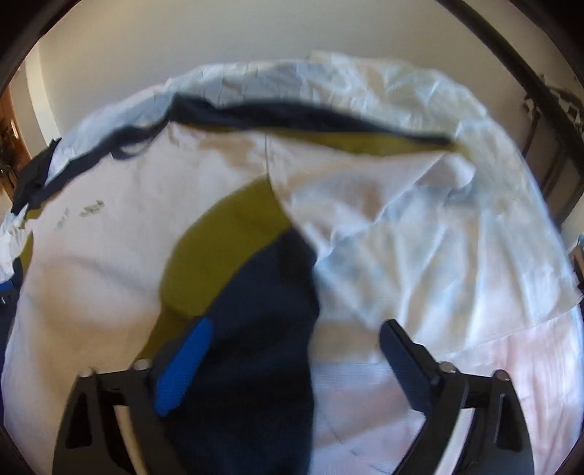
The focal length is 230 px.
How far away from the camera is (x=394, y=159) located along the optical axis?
155mm

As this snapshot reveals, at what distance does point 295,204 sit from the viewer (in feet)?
0.522

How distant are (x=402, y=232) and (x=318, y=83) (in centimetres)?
28.7

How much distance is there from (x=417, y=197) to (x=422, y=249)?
0.055 metres

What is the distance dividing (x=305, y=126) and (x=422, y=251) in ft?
0.597

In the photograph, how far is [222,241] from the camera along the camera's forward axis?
14.8cm

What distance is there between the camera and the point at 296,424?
0.294 ft

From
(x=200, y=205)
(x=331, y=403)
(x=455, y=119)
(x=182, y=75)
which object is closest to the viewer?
(x=331, y=403)

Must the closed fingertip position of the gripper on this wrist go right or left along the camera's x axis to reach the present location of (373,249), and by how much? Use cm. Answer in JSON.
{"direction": "right", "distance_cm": 5.3}

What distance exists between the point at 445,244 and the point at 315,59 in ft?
1.250

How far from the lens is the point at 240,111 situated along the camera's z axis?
0.258 metres

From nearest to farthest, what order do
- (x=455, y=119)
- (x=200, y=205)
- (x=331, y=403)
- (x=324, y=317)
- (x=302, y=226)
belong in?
(x=331, y=403)
(x=324, y=317)
(x=302, y=226)
(x=200, y=205)
(x=455, y=119)

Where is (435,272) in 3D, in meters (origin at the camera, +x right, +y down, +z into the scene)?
(0.098, 0.012, 0.132)

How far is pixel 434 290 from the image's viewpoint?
4.94 inches

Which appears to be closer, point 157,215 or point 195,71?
point 157,215

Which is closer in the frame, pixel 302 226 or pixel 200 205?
pixel 302 226

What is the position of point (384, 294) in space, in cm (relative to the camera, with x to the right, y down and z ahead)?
(5.6, 2.5, 12.7)

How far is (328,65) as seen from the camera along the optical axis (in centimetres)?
28.6

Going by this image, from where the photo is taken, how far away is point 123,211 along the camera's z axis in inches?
7.50

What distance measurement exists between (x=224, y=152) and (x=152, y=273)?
0.491ft

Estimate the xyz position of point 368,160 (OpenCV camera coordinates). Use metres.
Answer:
(0.062, -0.077, 0.168)

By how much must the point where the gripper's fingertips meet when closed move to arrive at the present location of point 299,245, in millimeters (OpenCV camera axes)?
(3, -42, 10)

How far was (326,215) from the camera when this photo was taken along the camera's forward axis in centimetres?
15.3

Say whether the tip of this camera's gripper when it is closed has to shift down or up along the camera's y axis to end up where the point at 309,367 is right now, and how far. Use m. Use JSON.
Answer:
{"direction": "down", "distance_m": 0.024}

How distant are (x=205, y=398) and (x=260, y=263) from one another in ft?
0.275

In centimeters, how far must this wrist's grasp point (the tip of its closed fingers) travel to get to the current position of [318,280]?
2.6

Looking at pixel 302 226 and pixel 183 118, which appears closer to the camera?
pixel 302 226
